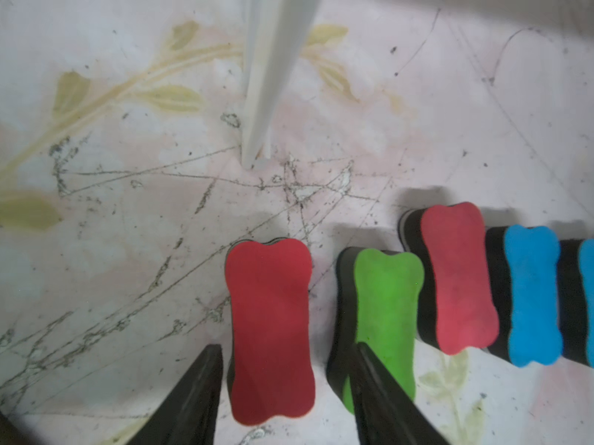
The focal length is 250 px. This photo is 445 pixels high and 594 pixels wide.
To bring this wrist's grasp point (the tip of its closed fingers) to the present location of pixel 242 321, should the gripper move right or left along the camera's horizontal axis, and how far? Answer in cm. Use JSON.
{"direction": "left", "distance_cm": 1.8}

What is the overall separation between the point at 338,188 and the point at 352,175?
0.45 inches

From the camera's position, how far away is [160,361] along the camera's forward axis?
0.11 m

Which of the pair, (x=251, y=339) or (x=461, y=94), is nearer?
(x=251, y=339)

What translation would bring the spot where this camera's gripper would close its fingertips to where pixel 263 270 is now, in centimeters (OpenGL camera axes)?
(-1.0, 2.9, -0.9)

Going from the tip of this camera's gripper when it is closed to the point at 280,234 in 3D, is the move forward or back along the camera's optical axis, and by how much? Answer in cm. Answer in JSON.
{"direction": "forward", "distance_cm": 3.2}

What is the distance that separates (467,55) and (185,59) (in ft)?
0.56

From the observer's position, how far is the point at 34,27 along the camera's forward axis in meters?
0.10

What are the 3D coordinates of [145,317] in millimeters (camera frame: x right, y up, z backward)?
(-70, -41, -112)

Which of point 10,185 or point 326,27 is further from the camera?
point 326,27

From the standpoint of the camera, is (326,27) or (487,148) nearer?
(326,27)

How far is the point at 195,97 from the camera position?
0.393 ft

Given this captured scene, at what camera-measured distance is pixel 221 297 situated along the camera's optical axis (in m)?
0.12

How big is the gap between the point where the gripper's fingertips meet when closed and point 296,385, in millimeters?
20

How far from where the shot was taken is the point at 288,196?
130mm

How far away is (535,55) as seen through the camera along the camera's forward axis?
6.94 inches

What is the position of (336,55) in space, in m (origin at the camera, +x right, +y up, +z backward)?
(0.022, 0.088, -0.140)

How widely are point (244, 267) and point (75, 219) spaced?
0.08 meters

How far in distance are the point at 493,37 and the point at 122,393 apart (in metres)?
0.28

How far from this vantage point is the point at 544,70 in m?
0.18

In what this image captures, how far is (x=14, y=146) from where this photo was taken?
101 mm

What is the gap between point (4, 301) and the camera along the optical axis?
9.9 cm

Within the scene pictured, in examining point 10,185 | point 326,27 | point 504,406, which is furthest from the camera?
point 504,406

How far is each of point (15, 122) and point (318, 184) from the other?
0.14m

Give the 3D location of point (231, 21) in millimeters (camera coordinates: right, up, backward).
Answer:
(-34, 97, -125)

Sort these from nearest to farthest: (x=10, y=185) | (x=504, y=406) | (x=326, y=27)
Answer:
1. (x=10, y=185)
2. (x=326, y=27)
3. (x=504, y=406)

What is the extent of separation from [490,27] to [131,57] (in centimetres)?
21.8
